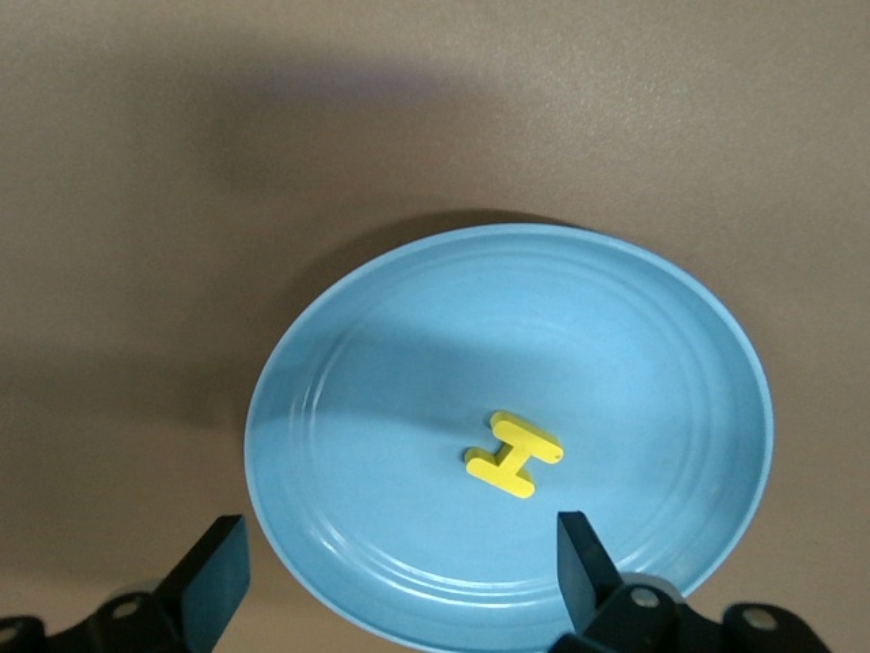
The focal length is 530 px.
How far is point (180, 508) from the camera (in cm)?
23.4
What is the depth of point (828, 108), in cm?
17.1
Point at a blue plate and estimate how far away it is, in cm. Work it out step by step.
Position in the image: (409, 382)
Edges: (264, 532), (747, 340)
Size in the image = sqrt((747 - 264)^2 + (532 - 340)^2) = 520 px
True size: about 19.1 cm
Depth = focal length * true size / size in the image = 530 * 19.1 / 520 = 19.5 cm
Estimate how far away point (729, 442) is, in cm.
20.4
